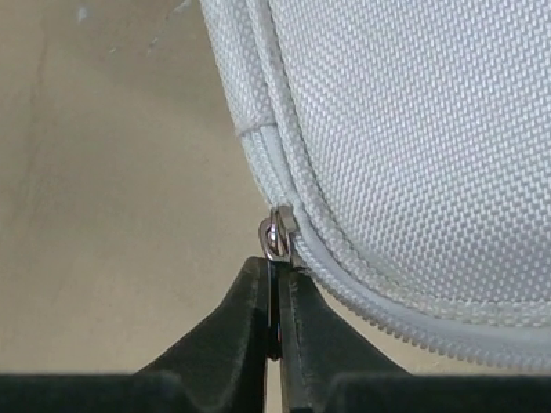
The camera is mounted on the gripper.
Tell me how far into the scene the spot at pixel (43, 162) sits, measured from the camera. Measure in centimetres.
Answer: I'd estimate 29.1 cm.
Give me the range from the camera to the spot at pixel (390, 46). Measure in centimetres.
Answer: Roughly 11.6 cm from the viewpoint.
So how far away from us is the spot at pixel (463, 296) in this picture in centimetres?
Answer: That's 11.3 cm.
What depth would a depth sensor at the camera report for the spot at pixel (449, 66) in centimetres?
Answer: Looks like 11.2 cm.
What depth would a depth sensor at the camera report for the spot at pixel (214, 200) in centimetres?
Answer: 24.6 cm.
